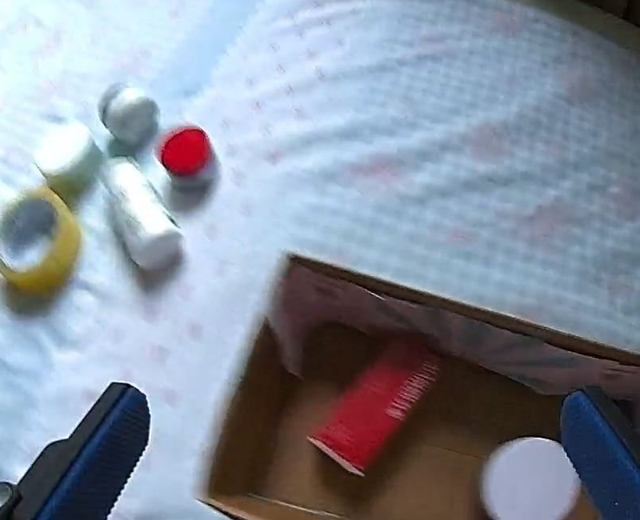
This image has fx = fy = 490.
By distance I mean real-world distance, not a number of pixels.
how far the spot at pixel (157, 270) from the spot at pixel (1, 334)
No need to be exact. 183 mm.
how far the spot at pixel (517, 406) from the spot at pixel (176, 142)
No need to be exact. 384 mm.
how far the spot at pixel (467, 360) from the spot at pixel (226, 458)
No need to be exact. 204 mm.
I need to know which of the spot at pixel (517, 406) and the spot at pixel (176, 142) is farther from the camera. The spot at pixel (176, 142).
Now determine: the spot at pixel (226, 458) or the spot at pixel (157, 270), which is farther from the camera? The spot at pixel (157, 270).
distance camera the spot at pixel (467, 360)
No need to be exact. 378 mm.
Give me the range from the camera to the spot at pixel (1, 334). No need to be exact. 412 mm.
